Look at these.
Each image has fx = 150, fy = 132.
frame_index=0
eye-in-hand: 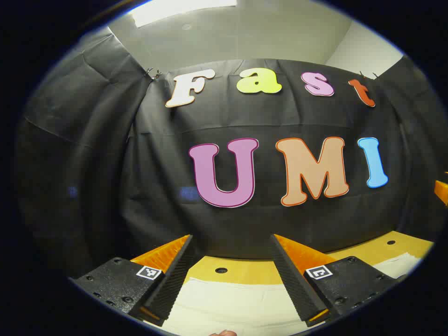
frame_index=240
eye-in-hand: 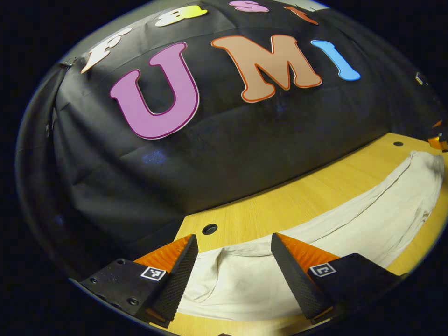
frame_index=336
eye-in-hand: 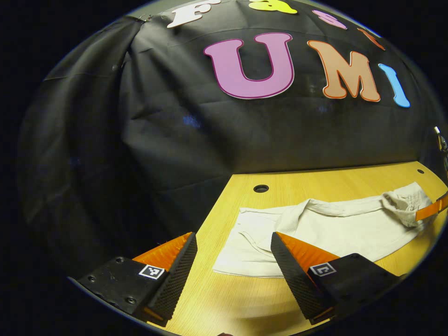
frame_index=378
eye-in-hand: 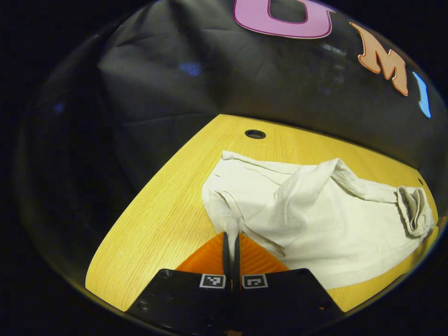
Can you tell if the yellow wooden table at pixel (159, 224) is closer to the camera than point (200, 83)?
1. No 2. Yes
2
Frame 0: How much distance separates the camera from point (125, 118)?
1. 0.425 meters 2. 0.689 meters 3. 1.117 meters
2
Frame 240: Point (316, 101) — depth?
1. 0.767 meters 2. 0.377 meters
2
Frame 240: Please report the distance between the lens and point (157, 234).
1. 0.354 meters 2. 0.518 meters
2
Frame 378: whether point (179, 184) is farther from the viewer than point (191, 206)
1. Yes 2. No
1
